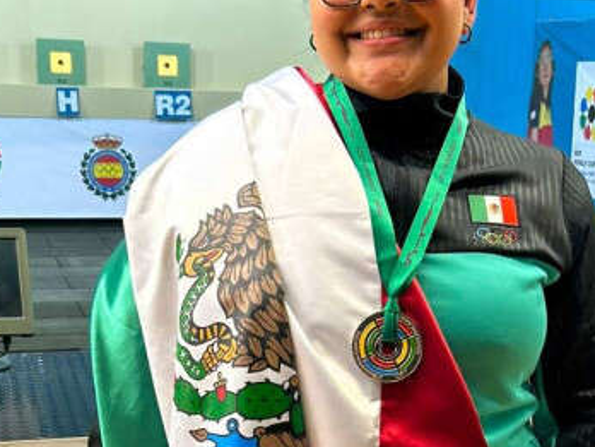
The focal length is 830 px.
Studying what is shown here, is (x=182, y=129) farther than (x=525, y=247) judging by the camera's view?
Yes

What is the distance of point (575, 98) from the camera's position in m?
5.42

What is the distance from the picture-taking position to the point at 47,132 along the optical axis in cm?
767

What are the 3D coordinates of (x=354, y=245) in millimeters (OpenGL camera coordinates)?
(56, -22, -798)

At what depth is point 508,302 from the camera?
2.65 ft

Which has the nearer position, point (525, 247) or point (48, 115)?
point (525, 247)

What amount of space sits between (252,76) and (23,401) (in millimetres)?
7082

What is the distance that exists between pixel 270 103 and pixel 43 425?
78cm

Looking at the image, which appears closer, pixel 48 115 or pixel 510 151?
pixel 510 151

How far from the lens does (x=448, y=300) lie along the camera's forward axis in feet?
2.62

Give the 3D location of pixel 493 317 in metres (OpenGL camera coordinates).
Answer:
(0.19, -0.09, -0.80)

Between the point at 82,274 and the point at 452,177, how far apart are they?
17.8 feet

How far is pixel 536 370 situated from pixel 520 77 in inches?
206

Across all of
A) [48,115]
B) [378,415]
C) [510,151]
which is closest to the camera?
[378,415]

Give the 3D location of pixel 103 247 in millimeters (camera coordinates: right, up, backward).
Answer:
(-1599, -201, -6963)

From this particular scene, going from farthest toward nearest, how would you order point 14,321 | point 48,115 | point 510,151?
1. point 48,115
2. point 14,321
3. point 510,151

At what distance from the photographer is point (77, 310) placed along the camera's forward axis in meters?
5.00

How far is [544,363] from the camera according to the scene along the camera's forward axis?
3.11 ft

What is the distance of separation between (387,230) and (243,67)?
7.83 metres

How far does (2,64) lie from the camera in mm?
8013

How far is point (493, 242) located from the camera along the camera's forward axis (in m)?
0.83

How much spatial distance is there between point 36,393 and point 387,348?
3.20 ft

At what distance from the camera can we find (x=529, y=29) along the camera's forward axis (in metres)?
5.82
